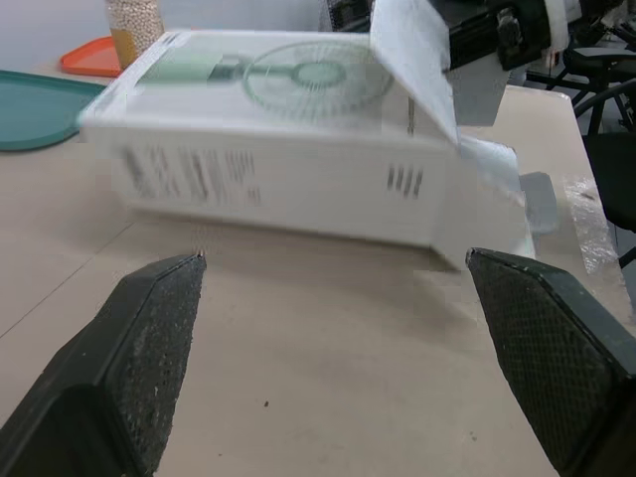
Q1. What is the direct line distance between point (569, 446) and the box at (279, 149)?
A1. Approximately 218 millimetres.

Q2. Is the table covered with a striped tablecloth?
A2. No, the tabletop is bare and plain beige.

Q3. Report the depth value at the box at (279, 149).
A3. Approximately 251 millimetres.

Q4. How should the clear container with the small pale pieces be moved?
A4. Keep it upright to avoid spilling.

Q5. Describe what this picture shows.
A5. A white box with green graphics and an open end flap is at a beige table, with another black gripper at its open end, trays and a clear container of small pale pieces behind it, and two dark gripper fingers in the foreground.

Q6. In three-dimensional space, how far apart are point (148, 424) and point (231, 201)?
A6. Approximately 232 millimetres.

